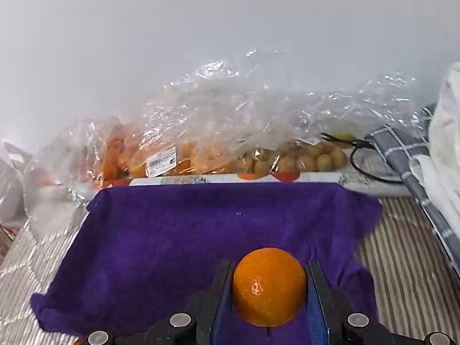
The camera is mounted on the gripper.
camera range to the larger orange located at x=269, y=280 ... 4 in
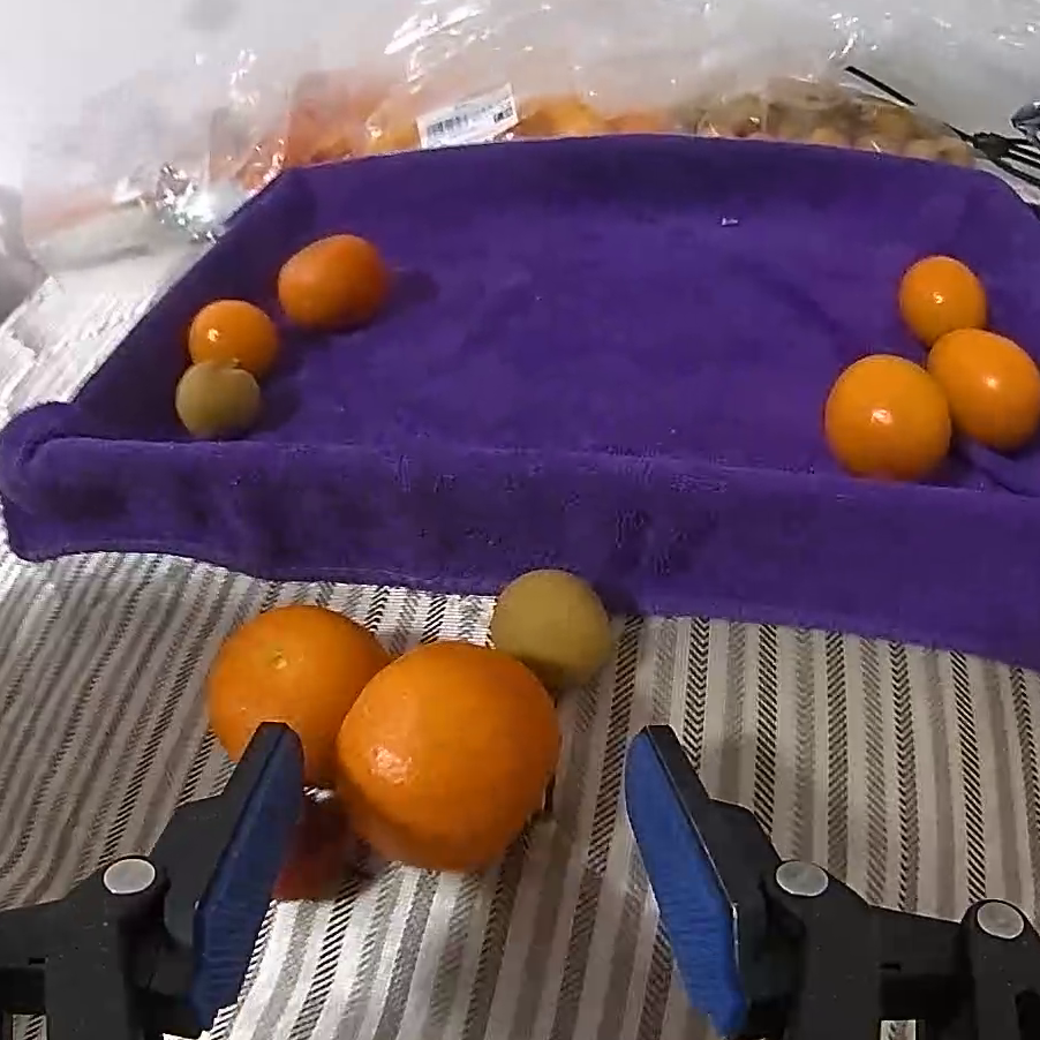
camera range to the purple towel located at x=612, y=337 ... 9 in
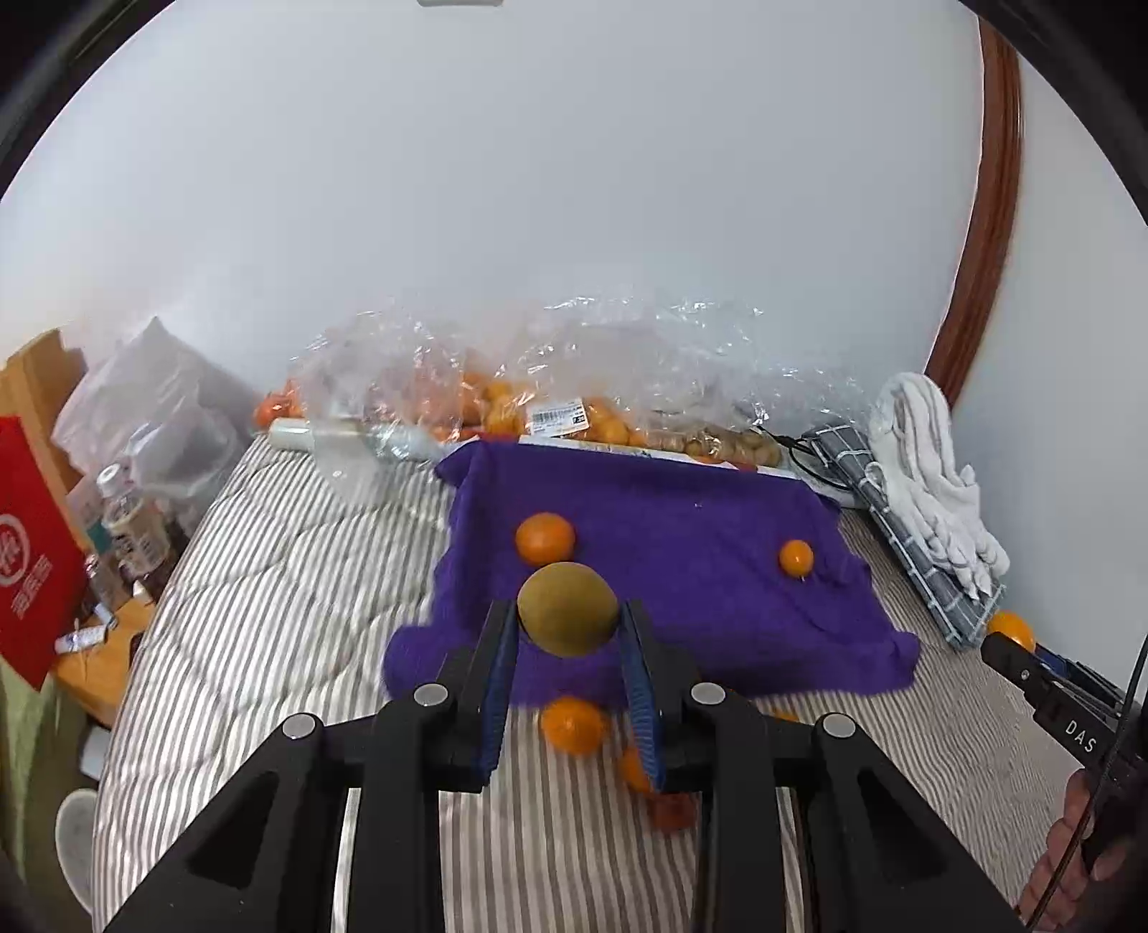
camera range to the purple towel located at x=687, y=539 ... 14 in
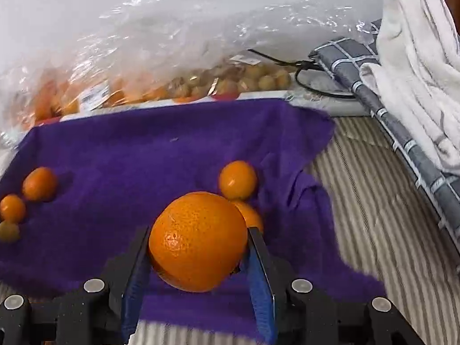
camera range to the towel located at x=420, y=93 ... 7 in
